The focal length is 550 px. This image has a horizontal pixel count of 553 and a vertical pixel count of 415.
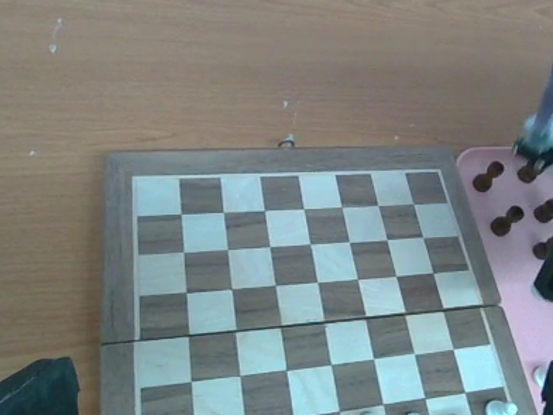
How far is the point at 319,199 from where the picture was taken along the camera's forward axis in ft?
1.41

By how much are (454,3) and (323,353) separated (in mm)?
442

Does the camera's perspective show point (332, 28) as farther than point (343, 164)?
Yes

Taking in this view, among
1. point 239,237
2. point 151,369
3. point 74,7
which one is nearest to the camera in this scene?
point 151,369

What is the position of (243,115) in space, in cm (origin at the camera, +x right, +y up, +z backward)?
(-2.8, 8.1, -48.4)

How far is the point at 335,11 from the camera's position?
0.57 metres

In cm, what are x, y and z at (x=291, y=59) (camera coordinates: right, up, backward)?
(1.5, 14.1, -52.4)

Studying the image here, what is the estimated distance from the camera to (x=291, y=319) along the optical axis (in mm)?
379

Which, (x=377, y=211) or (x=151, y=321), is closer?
(x=151, y=321)

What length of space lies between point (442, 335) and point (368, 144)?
18.3 cm

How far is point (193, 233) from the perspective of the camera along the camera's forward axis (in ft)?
1.30

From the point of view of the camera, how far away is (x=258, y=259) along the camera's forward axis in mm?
396

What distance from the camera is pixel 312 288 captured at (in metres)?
0.39

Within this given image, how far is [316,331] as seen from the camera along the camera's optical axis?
378 mm

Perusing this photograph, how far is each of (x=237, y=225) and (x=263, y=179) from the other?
4.4 cm

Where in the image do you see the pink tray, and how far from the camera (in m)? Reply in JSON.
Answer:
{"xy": [518, 335], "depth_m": 0.426}

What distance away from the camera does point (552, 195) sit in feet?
1.64

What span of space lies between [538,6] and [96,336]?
60.3 cm
